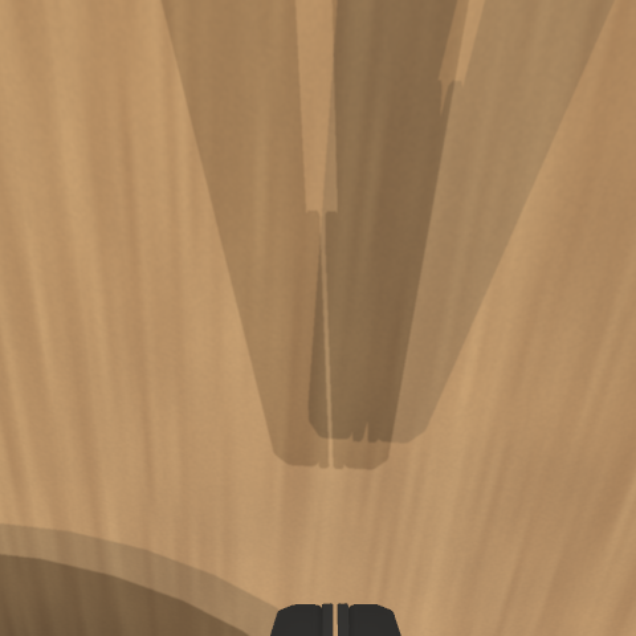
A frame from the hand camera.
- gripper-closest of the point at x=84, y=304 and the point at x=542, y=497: point at x=542, y=497
